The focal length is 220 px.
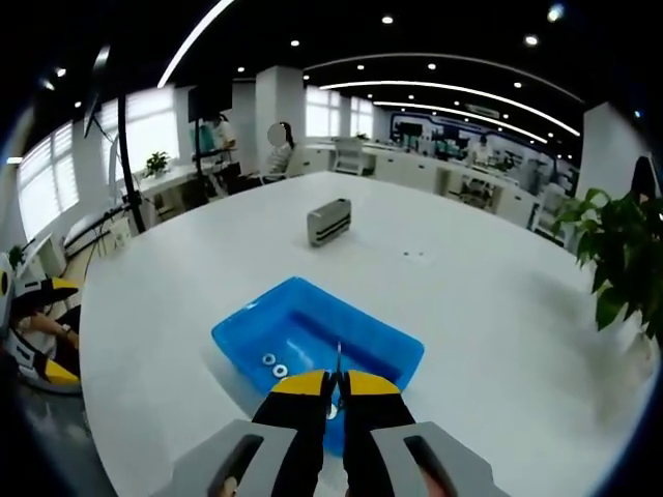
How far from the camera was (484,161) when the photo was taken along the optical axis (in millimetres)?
3645

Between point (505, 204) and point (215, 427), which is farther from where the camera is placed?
point (505, 204)

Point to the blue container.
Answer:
(312, 335)

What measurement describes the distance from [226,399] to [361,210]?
1.809 ft

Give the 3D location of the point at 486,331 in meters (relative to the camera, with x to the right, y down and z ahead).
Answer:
(0.216, 0.093, 0.246)

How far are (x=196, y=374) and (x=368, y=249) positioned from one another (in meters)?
0.36

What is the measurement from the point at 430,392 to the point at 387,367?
0.184 ft

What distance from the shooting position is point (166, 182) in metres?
1.45

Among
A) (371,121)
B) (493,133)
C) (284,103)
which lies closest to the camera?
(284,103)

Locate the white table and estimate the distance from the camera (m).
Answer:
(188,269), 0.349 m

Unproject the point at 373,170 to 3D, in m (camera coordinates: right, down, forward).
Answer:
(0.538, -1.311, 2.760)

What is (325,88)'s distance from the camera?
4.37 metres

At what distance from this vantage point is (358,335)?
0.22 m

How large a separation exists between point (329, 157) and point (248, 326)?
311.2cm

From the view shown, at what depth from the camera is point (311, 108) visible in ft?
14.52

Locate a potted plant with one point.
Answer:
(622, 260)

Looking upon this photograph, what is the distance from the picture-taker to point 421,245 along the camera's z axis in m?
0.44

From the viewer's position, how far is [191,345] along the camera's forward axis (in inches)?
8.62

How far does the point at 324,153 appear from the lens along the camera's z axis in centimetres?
288.6

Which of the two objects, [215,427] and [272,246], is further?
[272,246]
